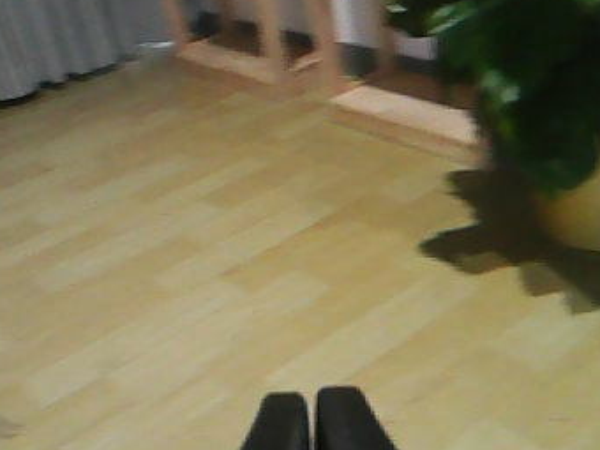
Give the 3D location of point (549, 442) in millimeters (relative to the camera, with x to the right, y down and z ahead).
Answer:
(396, 345, 1391)

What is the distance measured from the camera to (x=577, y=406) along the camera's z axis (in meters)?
1.451

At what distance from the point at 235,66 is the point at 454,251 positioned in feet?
4.660

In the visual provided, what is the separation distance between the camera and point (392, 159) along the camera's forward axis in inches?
93.93

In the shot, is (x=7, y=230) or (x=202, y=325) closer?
(x=202, y=325)

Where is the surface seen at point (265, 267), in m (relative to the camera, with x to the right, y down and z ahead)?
(-0.078, 0.097, 1.989)

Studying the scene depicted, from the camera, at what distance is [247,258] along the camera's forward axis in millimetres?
2041

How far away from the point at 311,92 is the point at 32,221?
1043 millimetres

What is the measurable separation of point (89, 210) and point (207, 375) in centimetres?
88.4

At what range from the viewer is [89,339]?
6.046 ft

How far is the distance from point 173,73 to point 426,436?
7.303 feet

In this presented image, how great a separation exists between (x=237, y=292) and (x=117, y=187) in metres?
0.746

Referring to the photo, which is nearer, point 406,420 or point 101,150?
point 406,420

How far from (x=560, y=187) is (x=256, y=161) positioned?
1.078m

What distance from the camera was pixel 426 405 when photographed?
1.506m

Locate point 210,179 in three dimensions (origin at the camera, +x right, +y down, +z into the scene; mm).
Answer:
(-250, -129, 2456)

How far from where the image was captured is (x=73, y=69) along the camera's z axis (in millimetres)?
3379

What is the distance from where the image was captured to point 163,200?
238.4cm

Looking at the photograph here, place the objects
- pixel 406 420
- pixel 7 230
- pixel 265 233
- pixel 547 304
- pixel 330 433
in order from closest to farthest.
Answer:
pixel 330 433 → pixel 406 420 → pixel 547 304 → pixel 265 233 → pixel 7 230

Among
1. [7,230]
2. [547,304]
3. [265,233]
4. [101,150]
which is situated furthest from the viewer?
[101,150]

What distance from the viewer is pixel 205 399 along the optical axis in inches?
63.42

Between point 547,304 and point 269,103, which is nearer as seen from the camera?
point 547,304

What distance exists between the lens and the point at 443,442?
1.422 meters
